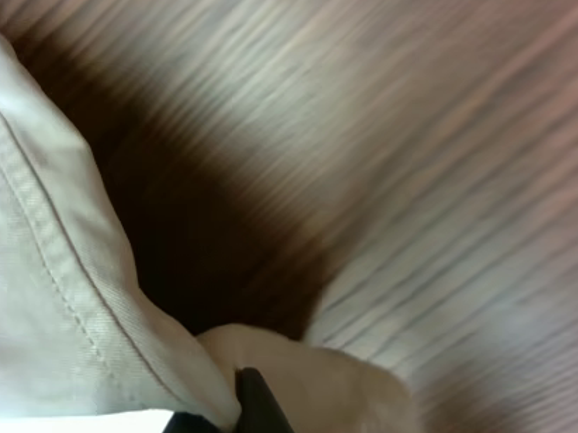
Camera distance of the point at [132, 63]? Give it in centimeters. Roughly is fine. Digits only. 20
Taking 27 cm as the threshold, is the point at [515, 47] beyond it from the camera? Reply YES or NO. NO
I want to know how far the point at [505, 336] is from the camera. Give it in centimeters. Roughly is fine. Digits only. 21
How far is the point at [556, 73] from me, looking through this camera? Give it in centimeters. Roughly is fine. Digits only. 19
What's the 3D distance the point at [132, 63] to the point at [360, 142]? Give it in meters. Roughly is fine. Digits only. 0.11
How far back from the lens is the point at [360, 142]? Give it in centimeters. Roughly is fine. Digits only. 20
